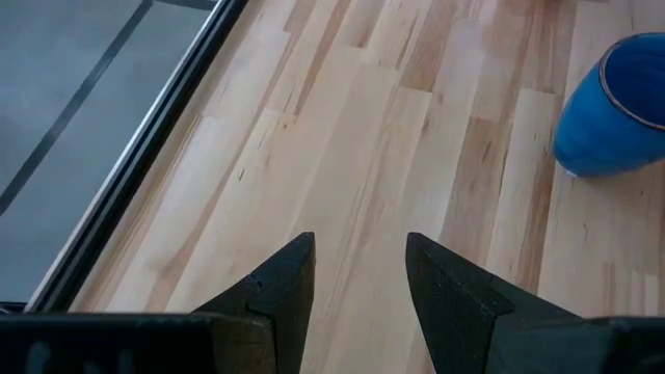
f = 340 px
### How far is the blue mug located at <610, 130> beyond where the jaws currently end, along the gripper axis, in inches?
5.9 in

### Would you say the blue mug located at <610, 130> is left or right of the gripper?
right

